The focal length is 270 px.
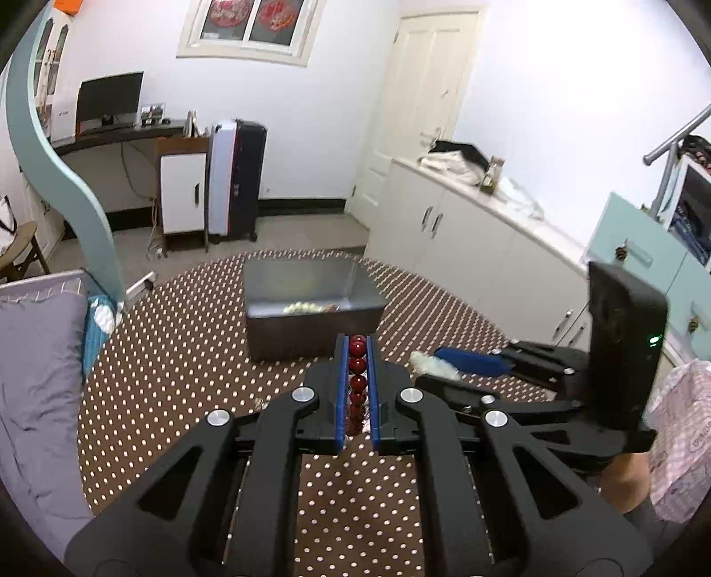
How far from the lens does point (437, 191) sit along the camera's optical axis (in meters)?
1.143

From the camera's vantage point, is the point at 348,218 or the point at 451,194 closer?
the point at 451,194

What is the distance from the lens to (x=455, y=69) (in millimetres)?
1339

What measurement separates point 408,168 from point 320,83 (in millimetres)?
1241

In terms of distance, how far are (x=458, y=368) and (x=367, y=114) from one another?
8.017 feet

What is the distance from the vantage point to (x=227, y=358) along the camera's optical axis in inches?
9.69

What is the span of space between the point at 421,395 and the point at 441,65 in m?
2.060

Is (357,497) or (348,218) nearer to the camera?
(357,497)

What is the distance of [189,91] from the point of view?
1.301 m

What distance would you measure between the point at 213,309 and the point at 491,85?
173.3cm

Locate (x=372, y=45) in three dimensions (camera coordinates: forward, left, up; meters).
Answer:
(1.727, -0.131, 1.944)

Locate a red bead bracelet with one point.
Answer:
[357,369]

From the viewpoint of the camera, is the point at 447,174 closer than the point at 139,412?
No

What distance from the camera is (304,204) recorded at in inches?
93.15

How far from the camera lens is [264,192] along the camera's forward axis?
2120mm

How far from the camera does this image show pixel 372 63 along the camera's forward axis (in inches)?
72.49

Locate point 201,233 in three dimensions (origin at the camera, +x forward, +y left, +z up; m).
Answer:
(1.586, 1.014, 0.269)

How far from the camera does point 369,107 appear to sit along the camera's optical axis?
2098 millimetres
